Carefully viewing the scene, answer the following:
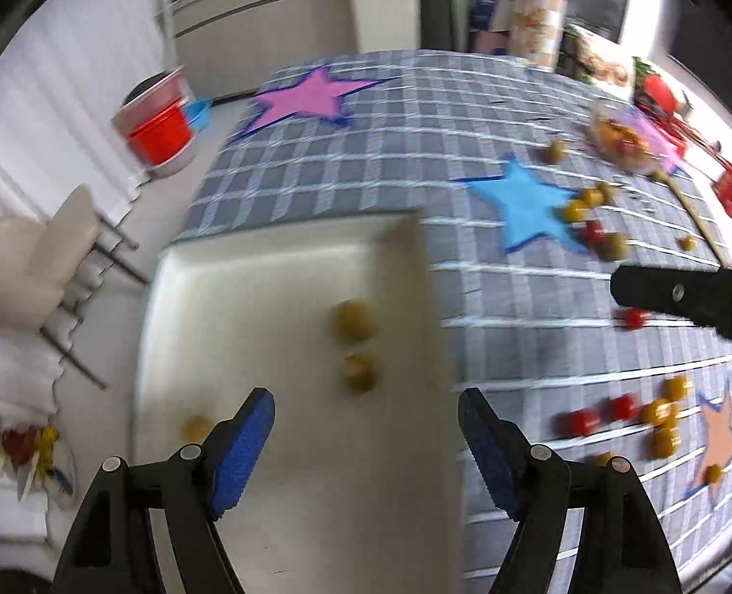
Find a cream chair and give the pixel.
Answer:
(32, 267)

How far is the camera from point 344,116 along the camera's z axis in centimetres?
31.6

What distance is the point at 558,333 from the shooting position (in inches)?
7.15

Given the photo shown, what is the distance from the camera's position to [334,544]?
0.437 ft

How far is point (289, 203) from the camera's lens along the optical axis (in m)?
0.26

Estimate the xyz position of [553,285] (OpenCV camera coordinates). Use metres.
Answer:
(0.144, -0.011, 0.198)

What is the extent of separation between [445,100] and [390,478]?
414 millimetres

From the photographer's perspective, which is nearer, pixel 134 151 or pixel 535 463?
pixel 535 463

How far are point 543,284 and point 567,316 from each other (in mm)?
31

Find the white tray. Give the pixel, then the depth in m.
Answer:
(275, 489), 0.150 m

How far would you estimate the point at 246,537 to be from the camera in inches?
5.30

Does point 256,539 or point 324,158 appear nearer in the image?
point 256,539

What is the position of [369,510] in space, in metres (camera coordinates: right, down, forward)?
(0.002, 0.125, 0.143)

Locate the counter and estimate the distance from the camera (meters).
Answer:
(532, 330), 0.185 meters

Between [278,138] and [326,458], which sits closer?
[326,458]

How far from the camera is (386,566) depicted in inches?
4.91

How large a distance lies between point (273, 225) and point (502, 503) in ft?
0.68

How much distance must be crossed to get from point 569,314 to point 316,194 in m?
0.23

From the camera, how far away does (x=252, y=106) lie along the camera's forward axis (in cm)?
36.5

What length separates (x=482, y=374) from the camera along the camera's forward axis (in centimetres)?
17.6
